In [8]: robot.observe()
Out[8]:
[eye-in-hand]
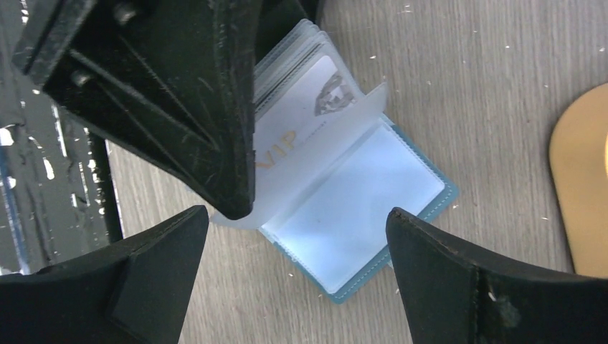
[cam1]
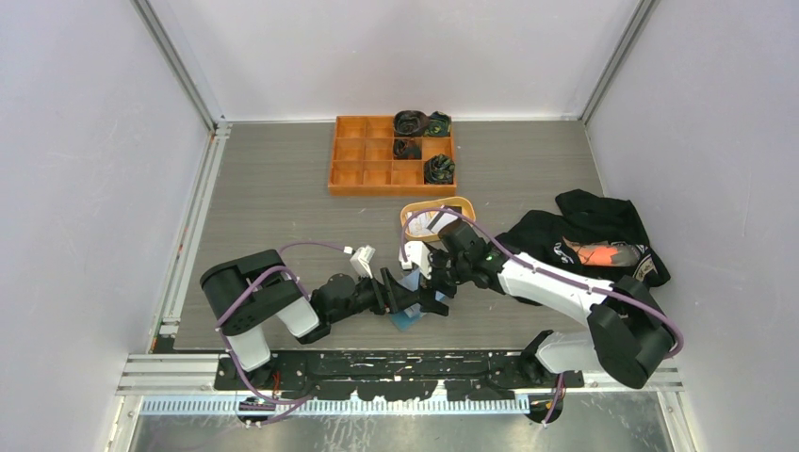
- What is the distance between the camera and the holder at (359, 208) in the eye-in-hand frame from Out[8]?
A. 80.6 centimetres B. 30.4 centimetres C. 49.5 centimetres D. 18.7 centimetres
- D.
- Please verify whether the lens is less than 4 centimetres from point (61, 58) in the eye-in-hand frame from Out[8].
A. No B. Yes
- A.
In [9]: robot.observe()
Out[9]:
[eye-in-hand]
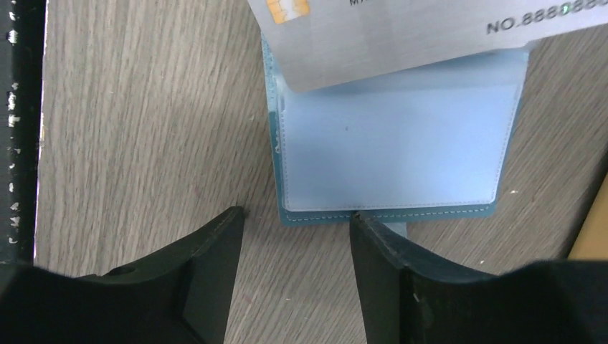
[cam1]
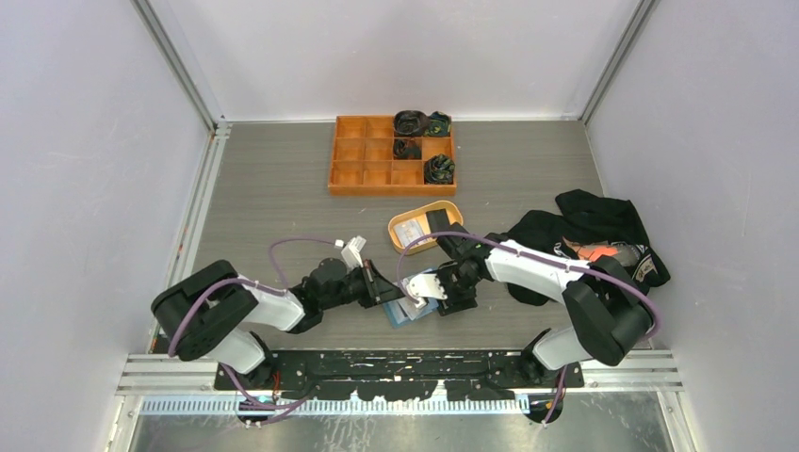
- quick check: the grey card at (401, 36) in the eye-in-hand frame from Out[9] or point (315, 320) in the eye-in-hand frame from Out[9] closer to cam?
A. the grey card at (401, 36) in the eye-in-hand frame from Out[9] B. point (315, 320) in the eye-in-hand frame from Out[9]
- A.
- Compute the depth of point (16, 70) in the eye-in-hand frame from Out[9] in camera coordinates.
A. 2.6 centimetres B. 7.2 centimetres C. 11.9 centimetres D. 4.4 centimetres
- C.
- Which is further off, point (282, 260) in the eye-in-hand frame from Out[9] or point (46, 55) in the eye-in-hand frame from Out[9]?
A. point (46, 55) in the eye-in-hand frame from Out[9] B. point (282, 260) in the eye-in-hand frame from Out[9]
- B.
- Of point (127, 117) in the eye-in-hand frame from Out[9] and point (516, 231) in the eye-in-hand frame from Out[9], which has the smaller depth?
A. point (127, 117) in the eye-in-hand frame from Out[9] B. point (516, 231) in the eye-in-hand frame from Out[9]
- A.
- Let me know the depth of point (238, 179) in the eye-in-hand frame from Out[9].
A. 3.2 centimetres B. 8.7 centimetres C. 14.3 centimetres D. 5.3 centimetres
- C.
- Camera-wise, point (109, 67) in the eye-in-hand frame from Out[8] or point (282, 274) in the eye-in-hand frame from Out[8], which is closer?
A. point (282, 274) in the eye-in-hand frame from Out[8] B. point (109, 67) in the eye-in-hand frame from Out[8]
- B.
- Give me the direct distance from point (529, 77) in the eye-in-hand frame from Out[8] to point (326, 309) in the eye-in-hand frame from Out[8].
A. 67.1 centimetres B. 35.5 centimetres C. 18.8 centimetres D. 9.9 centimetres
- C.
